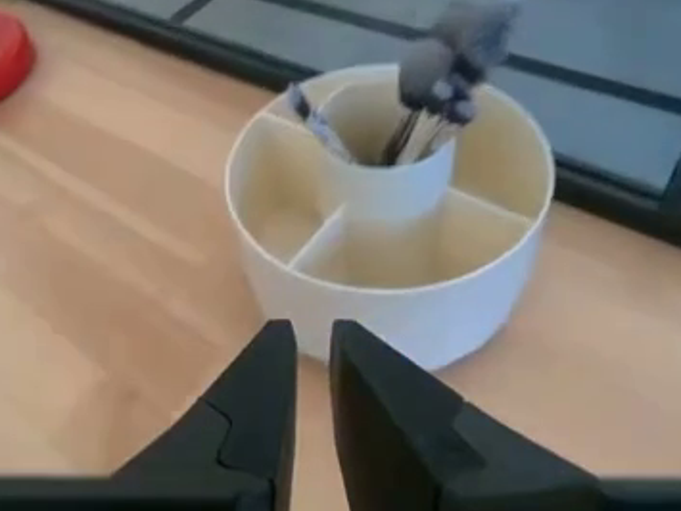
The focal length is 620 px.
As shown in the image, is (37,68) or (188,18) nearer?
(37,68)

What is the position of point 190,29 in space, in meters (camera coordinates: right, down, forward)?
(-0.128, -0.193, 0.518)

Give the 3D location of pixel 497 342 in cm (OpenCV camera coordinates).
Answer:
(8.1, 4.5, 33.7)

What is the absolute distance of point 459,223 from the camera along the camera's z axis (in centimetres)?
28.0

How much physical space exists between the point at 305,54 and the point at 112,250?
1743 millimetres

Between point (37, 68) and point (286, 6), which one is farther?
point (286, 6)

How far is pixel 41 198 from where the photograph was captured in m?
0.426

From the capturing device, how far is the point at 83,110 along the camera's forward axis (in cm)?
48.5

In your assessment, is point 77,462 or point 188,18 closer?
point 77,462

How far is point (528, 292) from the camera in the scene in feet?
1.165

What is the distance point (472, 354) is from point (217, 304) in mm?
144

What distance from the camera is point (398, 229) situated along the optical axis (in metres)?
0.276

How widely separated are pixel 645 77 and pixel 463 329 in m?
1.785

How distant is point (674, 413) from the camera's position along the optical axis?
12.23 inches

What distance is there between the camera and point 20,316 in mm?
363

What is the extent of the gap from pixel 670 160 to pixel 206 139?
1473mm

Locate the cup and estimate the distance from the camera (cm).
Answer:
(388, 212), 26.9 cm

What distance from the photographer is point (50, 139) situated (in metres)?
0.465
